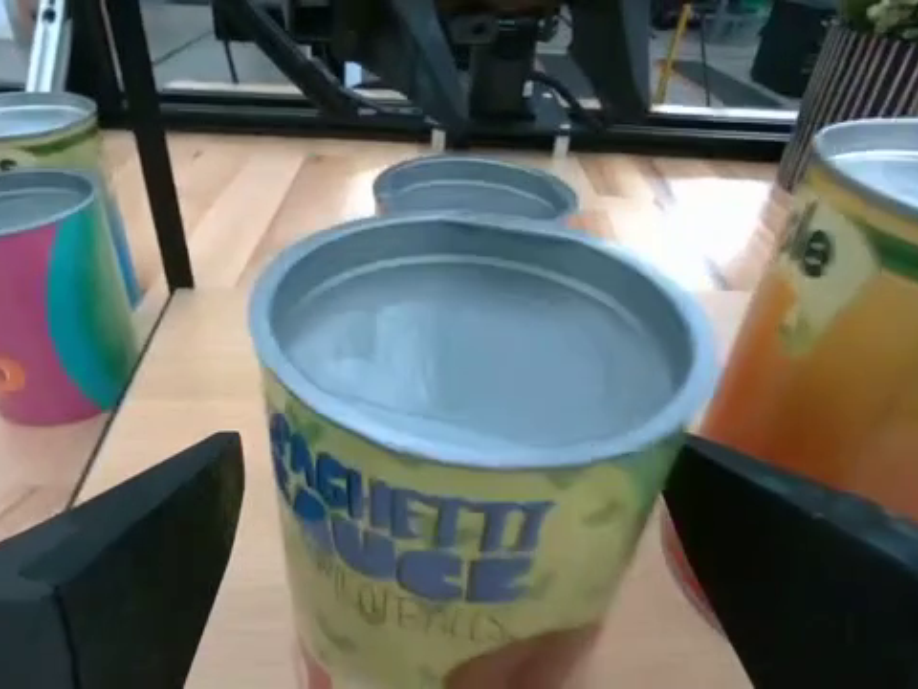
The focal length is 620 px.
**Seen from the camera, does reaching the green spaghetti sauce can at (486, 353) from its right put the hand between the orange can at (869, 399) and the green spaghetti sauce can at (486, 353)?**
yes

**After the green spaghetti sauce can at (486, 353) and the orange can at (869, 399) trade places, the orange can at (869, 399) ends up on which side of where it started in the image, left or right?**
left

